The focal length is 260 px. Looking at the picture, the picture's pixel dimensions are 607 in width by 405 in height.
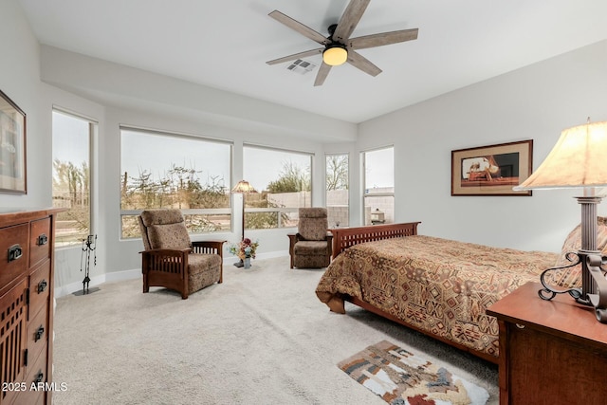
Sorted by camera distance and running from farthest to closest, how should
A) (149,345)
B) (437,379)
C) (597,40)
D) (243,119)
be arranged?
(243,119), (597,40), (149,345), (437,379)

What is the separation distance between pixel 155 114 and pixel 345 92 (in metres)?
2.99

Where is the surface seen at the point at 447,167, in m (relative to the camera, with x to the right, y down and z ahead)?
(2.29, -0.56, 4.09)

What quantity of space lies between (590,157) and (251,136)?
467 centimetres

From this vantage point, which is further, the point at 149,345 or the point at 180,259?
the point at 180,259

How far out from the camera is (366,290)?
2.32m

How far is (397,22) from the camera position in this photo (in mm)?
2453

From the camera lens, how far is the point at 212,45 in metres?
2.82

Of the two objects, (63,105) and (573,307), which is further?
(63,105)

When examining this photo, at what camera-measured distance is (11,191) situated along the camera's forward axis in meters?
2.00

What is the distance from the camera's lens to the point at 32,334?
1.07 meters

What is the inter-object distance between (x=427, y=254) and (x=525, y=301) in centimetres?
112

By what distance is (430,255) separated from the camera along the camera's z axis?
7.13ft

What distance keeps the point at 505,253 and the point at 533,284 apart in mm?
1189

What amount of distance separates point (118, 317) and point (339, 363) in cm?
222

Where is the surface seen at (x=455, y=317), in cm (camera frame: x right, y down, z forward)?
(101, 76, 170)

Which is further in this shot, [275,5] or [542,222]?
[542,222]

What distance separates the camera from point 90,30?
8.48 ft

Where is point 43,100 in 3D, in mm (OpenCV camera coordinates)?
(-2906, -1144, 2873)

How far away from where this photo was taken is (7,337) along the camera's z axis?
2.74 ft

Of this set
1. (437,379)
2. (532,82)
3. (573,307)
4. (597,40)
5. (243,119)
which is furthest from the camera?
(243,119)

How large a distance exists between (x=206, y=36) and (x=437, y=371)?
3.56m

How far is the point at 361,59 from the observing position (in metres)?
2.57
